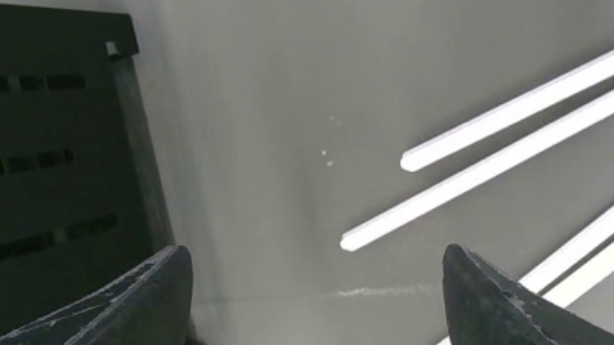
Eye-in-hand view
Give the lateral move that would center the gripper on the white sticks at (604, 71). Measure in mm. A rough figure will do. 92 millimetres right
how far ahead of the gripper tips is the white sticks at (604, 71) along its axis
Measure in mm. A rough figure will do. 70 millimetres
